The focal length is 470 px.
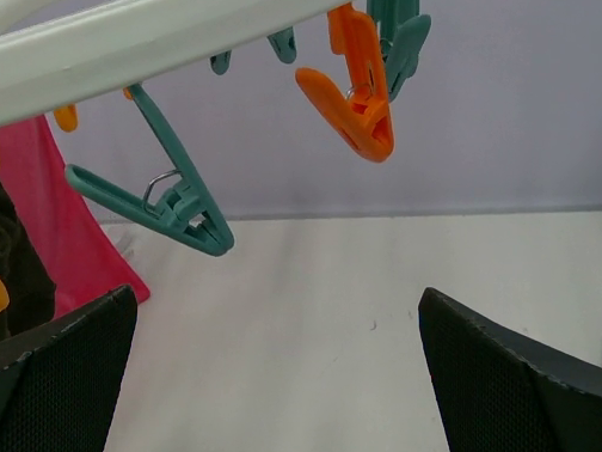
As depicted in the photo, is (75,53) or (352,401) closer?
(75,53)

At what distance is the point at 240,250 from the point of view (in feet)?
2.084

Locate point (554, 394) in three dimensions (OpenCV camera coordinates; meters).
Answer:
(0.042, 0.028, 0.077)

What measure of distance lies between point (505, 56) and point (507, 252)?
8.89 inches

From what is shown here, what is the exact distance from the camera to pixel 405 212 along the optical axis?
67.7 cm

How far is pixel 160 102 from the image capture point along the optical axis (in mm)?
628

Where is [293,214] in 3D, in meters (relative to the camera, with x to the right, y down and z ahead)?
(-0.012, -0.017, 0.705)

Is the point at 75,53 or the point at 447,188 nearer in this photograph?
the point at 75,53

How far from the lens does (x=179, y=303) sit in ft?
1.856

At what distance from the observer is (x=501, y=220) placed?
61.7 cm

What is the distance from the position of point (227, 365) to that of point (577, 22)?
1.708 ft

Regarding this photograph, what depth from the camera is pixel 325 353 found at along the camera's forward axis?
47.8cm

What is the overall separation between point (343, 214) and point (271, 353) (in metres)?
0.269

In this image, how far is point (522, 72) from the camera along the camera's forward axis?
1.807 ft

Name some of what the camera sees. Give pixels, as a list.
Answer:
- ring (140, 24)

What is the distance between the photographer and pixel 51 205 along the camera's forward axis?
1.761 ft

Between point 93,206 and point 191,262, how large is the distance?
0.234 metres

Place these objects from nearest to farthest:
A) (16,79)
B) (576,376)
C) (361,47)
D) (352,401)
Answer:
1. (576,376)
2. (16,79)
3. (361,47)
4. (352,401)
